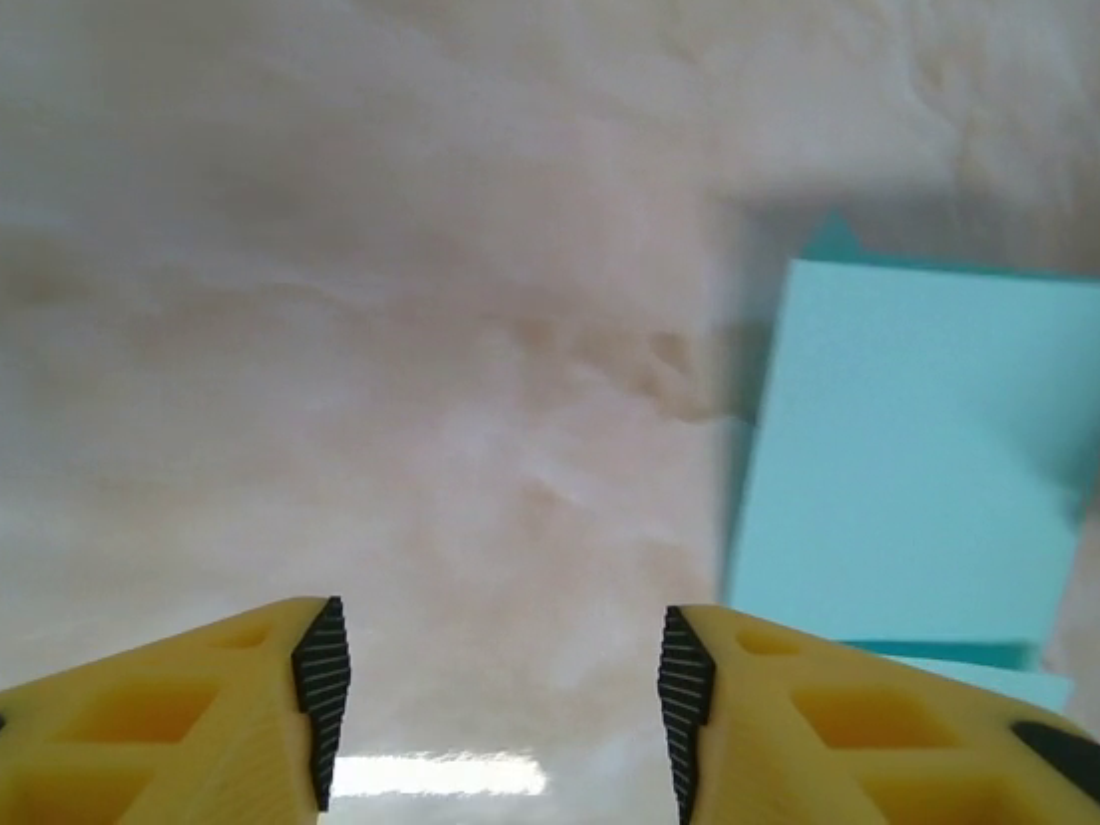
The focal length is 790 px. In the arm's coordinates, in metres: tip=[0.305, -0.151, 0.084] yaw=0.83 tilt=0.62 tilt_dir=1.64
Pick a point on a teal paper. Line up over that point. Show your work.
Teal paper: at (939, 411)
Spot straight below the gripper: (349, 518)
Gap right in the picture ≈ 0.133 m
Gap up in the picture ≈ 0.020 m
Picture right, in the arm's axes = (cos(yaw), sin(yaw)) = (cos(0.83), sin(0.83)) = (0.675, 0.738)
Picture up, in the arm's axes = (-sin(yaw), cos(yaw)) = (-0.738, 0.675)
Move = gap right × picture right + gap up × picture up = 0.133 × (0.675, 0.738) + 0.020 × (-0.738, 0.675) = (0.075, 0.112) m
New position = tip + move = (0.305, -0.151) + (0.075, 0.112) = (0.380, -0.039) m
Length of the move = √(0.075² + 0.112²) = 0.135 m
Lined up to begin with (within 0.02 m)? 0.135 ≥ 0.02, so no
